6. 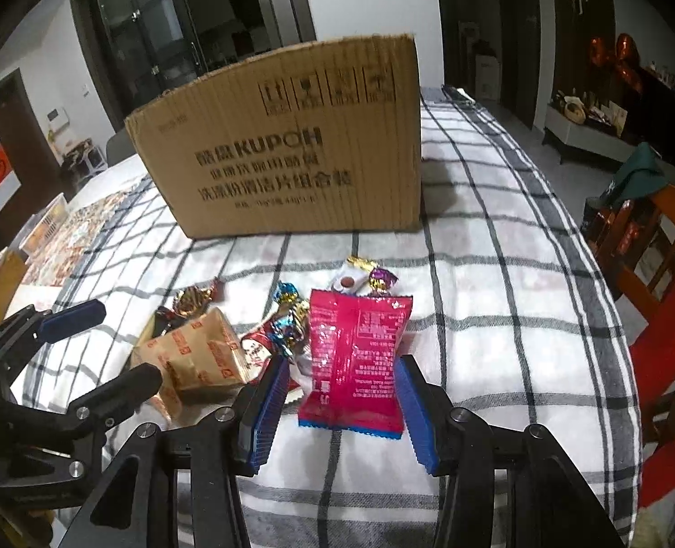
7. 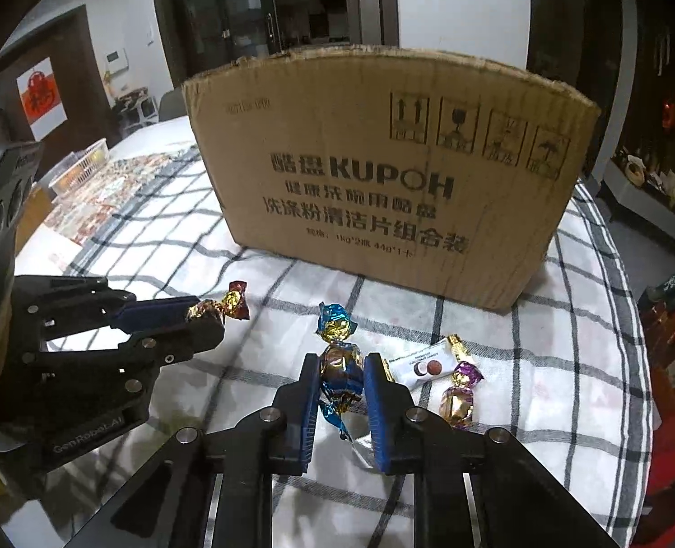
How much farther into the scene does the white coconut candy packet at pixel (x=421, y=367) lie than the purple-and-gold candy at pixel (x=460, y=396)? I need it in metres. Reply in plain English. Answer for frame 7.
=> About 0.02 m.
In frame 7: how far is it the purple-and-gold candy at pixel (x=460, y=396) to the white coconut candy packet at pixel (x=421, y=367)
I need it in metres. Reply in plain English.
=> About 0.03 m, straight-line.
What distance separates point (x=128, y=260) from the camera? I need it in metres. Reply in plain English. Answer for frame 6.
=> The depth is 0.28 m.
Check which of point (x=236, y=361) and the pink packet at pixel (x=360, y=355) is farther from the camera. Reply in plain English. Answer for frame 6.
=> Point (x=236, y=361) is deeper.
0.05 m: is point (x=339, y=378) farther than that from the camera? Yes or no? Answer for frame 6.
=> yes
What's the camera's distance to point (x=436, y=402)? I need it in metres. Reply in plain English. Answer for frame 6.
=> It's 0.08 m away.
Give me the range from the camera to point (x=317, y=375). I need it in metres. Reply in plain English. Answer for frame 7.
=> It's roughly 0.10 m from the lens.
